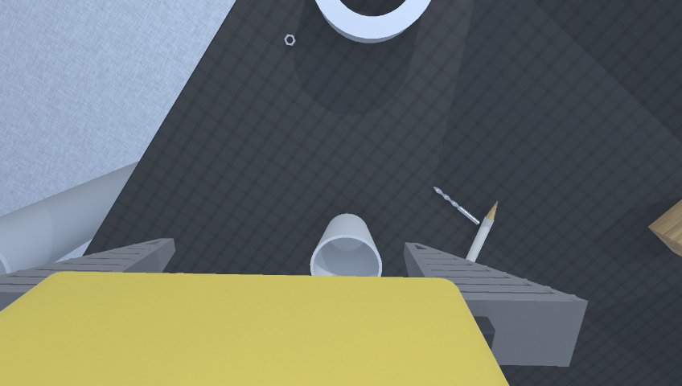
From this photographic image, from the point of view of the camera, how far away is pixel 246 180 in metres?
0.42

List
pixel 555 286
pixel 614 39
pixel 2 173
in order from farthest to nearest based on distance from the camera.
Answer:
1. pixel 2 173
2. pixel 555 286
3. pixel 614 39

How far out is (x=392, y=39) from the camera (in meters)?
0.37

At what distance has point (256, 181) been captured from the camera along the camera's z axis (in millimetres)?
418

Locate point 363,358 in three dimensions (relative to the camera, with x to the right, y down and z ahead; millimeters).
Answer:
(3, 24, 53)

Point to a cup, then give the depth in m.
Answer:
(346, 250), 0.437 m

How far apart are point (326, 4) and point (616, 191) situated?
0.37 metres

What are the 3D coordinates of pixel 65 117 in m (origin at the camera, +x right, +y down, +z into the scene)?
(-0.932, -0.254, 1.232)

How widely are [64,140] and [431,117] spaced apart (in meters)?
1.36

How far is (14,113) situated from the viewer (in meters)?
1.23

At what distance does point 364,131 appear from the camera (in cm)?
39.7

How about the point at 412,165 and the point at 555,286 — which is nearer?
the point at 412,165

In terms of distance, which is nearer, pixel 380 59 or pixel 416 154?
pixel 380 59

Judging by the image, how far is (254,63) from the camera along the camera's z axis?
1.242ft

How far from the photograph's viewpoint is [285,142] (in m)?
0.40

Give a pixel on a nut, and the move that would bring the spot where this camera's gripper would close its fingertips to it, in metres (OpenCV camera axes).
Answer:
(293, 39), offset (-0.029, -0.173, 0.234)

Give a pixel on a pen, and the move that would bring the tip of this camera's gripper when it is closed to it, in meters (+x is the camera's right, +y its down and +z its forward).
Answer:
(482, 234), offset (0.181, 0.028, 0.287)

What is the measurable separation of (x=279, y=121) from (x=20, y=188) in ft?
4.69

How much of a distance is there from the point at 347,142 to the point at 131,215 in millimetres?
274

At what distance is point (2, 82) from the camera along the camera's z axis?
47.33 inches
